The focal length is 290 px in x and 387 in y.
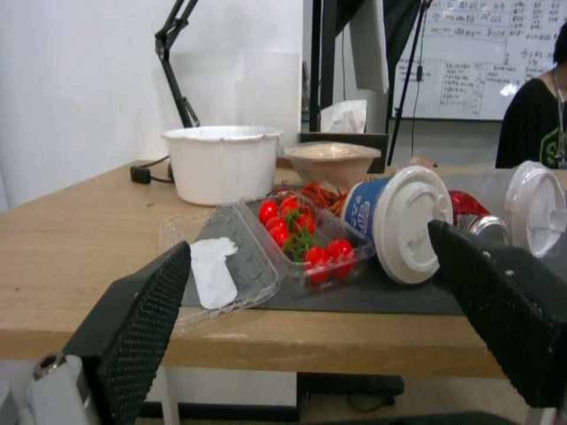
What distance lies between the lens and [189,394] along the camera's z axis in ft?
3.400

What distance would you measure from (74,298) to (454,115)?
2.970 meters

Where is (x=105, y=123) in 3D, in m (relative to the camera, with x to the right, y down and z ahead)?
(-0.530, -0.205, 0.834)

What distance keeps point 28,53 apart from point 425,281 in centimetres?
106.4

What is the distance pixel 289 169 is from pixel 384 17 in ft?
2.719

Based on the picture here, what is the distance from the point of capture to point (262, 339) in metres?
0.222

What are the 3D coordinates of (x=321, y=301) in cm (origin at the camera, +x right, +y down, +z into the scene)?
(3.1, 5.8, 26.4)

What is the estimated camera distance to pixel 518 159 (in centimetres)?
173.7

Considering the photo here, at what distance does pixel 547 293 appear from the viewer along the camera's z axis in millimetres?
72

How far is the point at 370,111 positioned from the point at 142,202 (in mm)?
2534

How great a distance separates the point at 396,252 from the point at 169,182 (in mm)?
495

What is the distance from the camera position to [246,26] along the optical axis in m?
0.768

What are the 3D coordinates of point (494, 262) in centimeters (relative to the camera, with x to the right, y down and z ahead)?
(6.1, 1.0, 8.4)

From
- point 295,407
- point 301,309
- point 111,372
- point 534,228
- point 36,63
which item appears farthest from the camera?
point 295,407

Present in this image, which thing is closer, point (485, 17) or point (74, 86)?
point (74, 86)

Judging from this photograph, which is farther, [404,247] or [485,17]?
[485,17]

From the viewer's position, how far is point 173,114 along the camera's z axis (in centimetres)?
82.8

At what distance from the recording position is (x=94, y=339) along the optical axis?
0.068 m

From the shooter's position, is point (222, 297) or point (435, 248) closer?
point (435, 248)

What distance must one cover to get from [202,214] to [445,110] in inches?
106.77

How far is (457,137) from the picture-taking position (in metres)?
2.881

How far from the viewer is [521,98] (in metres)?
1.737

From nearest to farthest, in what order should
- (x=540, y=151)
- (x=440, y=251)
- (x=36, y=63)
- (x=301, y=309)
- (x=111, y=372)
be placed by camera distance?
(x=111, y=372), (x=440, y=251), (x=301, y=309), (x=36, y=63), (x=540, y=151)
